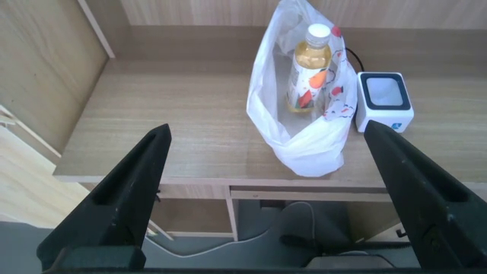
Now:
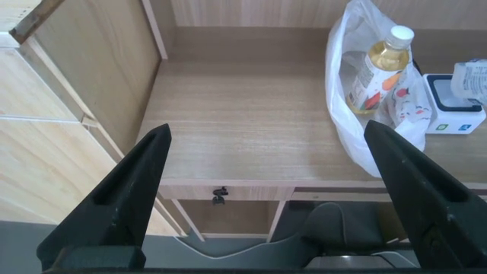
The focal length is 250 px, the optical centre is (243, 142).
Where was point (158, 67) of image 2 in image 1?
[104, 65]
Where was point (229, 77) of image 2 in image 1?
[173, 76]
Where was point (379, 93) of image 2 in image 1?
[309, 92]
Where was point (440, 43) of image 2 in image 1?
[391, 42]
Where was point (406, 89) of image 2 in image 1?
[341, 87]
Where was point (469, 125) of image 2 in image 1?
[400, 124]
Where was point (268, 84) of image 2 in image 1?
[210, 82]
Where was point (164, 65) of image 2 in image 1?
[111, 64]
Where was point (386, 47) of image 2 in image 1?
[307, 45]
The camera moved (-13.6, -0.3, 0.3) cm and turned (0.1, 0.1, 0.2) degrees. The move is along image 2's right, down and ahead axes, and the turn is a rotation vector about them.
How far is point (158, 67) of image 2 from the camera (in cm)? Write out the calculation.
Match in image 1: (104, 65)
Lens distortion: small
With the camera's turn undone = (104, 65) rotated by (-0.1, -0.1, -0.2) degrees = (103, 66)
Shift in x = 103 - 158 = -55 px
Pixels from centre = 103 - 243 = -140 px
Depth = (focal length * move right - pixels from centre * move ahead) / shift = (250 * (-13.6) - (-140) * 0.3) / (-55) = (-3400 - (-42)) / (-55) = -3358 / (-55) = 61.1 cm
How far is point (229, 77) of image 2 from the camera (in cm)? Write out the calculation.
Match in image 1: (173, 76)
Lens distortion: small
With the camera's turn undone = (173, 76) rotated by (-0.1, -0.1, -0.2) degrees = (172, 77)
Shift in x = 172 - 229 = -57 px
Pixels from centre = 172 - 243 = -71 px
Depth = (focal length * move right - pixels from centre * move ahead) / shift = (250 * (-13.6) - (-71) * 0.3) / (-57) = (-3400 - (-21.3)) / (-57) = -3378.7 / (-57) = 59.3 cm
